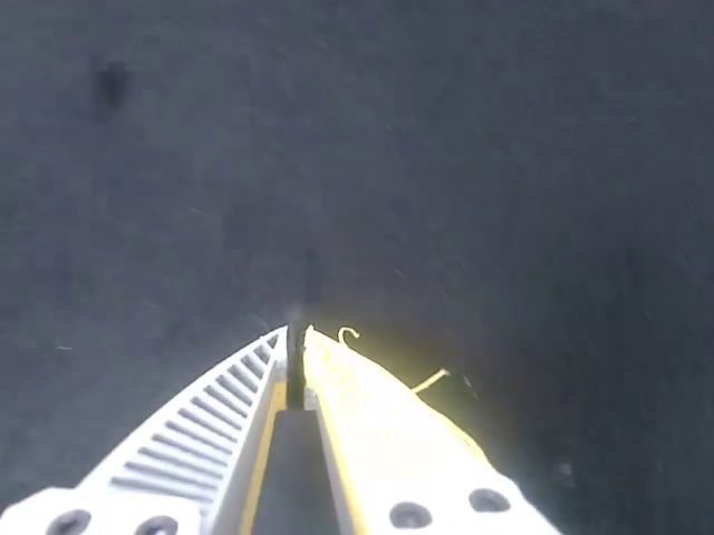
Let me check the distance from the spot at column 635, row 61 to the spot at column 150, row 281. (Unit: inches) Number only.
7.3
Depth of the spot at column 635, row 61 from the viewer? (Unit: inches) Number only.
7.3
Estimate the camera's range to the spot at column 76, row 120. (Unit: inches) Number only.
6.4
